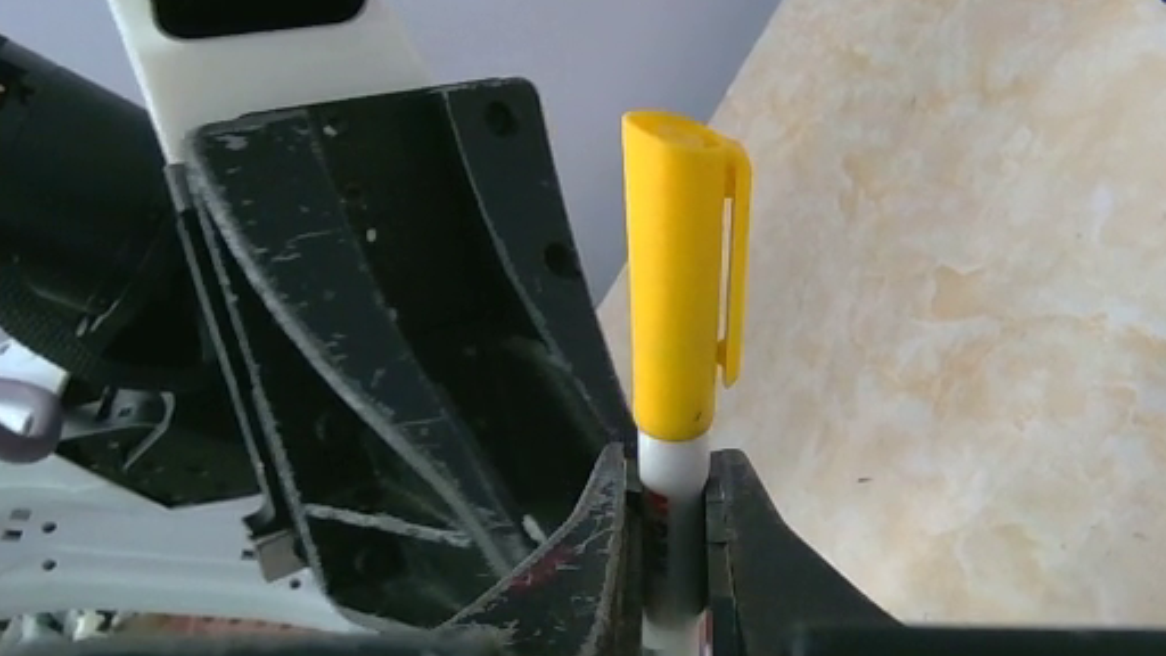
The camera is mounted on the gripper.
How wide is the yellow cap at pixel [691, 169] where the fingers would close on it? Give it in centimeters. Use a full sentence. The yellow cap at pixel [691, 169] is approximately 1.4 cm in width.
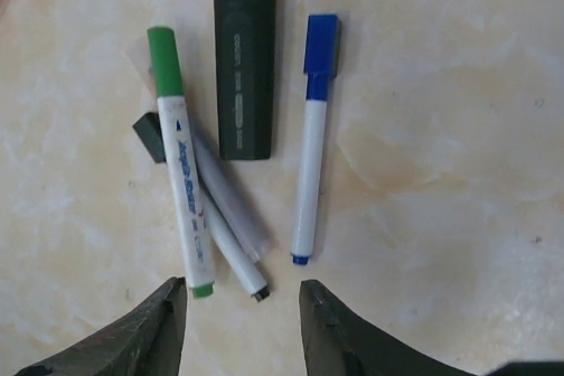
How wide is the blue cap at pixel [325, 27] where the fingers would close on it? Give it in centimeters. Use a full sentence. The blue cap at pixel [325, 27] is approximately 1.3 cm in width.
